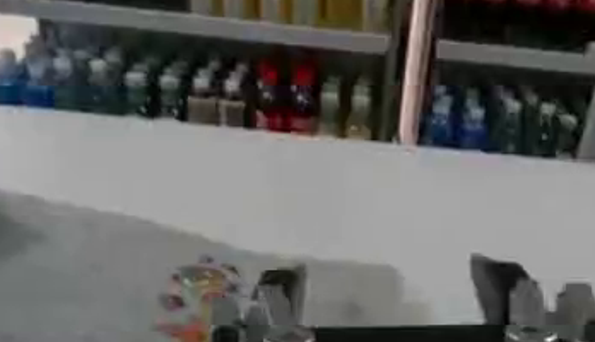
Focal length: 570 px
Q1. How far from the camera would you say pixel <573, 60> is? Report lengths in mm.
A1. about 1140 millimetres

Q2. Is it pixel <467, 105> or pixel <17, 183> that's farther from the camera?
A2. pixel <467, 105>

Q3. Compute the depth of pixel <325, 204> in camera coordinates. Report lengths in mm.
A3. about 403 millimetres

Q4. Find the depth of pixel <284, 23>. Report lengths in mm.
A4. about 1218 millimetres

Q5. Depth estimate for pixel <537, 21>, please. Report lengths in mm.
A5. about 1171 millimetres

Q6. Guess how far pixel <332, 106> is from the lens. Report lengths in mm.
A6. about 1271 millimetres

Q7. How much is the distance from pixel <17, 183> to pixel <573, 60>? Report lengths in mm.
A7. about 1096 millimetres

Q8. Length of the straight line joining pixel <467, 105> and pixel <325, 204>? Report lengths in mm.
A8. about 992 millimetres

